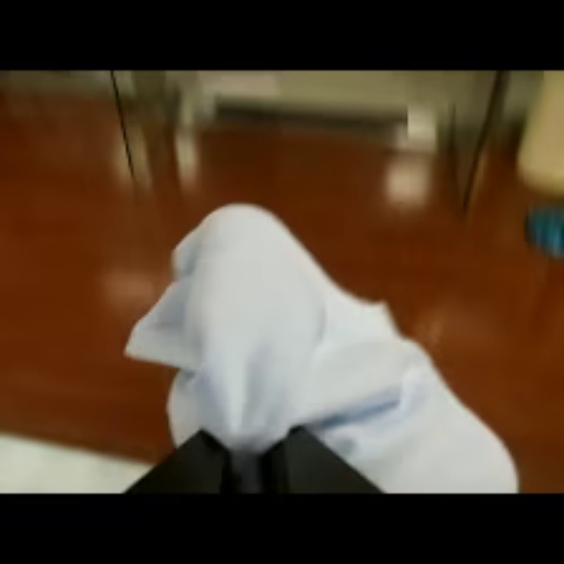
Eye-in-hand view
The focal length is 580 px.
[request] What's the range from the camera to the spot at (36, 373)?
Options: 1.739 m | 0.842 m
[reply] 0.842 m
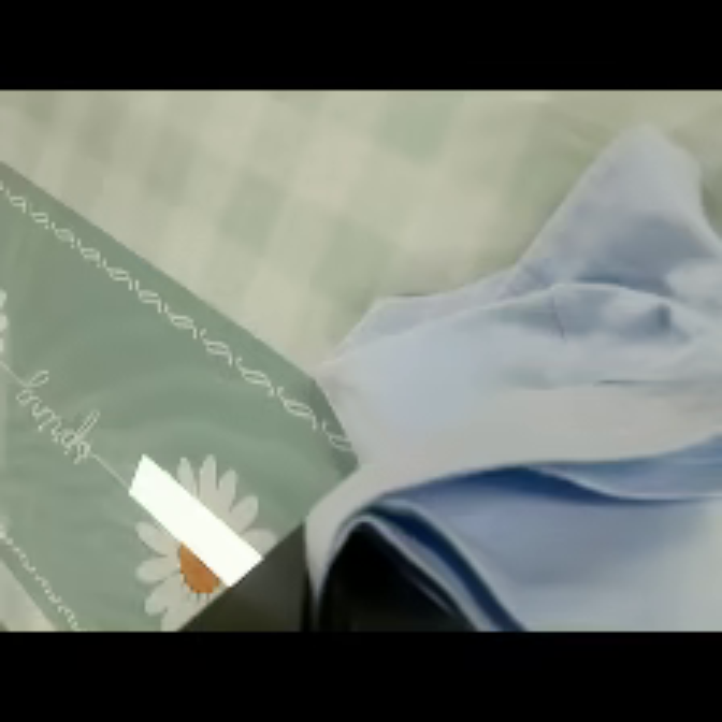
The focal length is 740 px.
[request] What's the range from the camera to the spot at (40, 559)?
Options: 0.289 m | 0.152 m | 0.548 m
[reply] 0.548 m
